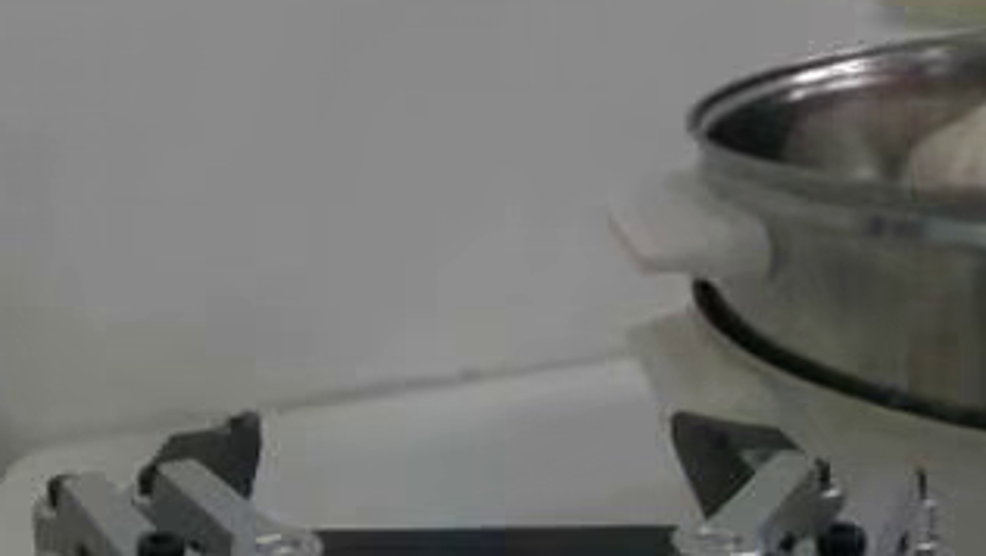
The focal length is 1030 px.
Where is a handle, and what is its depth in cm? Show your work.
Position in the image: (688, 229)
Edges: (613, 226), (762, 226)
Span in the image = 762 - 613 = 149 px
True span ≈ 5.6 cm
Distance from the camera = focal length × true span / span in the image = 1030 × 5.6 / 149 = 38.7 cm
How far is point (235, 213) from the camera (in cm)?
68.8
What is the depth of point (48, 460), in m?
0.694
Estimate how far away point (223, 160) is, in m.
0.679
